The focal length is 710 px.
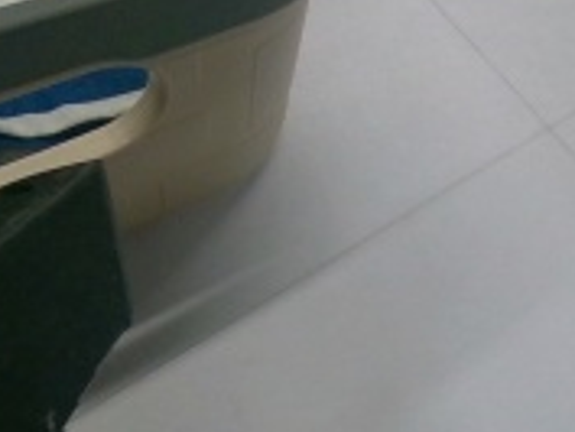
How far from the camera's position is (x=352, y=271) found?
192mm

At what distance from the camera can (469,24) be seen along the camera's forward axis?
9.48 inches

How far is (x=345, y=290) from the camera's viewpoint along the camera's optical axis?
18.9 cm

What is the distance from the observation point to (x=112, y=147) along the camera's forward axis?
14.6cm

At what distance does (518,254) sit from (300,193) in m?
0.07

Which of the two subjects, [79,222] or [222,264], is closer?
[79,222]

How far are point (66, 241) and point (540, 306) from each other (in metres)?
0.14

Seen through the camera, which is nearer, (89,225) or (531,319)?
(89,225)

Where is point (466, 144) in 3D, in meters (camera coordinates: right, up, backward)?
(0.056, 0.022, -0.216)

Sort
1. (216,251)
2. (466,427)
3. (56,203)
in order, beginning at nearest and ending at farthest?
(56,203), (466,427), (216,251)

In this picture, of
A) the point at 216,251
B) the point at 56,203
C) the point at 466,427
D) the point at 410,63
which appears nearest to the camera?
the point at 56,203

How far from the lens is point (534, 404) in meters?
0.18

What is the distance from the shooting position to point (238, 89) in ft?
0.52

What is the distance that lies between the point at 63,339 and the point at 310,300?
110mm

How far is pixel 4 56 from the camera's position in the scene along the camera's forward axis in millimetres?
114

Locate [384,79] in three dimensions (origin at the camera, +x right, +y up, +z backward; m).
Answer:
(0.032, 0.044, -0.226)

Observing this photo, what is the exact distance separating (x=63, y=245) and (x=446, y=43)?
0.598ft

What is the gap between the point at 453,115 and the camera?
0.22 metres

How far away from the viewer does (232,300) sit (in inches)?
7.32

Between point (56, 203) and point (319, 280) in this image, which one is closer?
point (56, 203)

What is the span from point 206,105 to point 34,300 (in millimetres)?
85

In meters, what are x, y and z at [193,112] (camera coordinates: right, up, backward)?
(-0.018, 0.021, -0.154)

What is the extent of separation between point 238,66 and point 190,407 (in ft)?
0.26
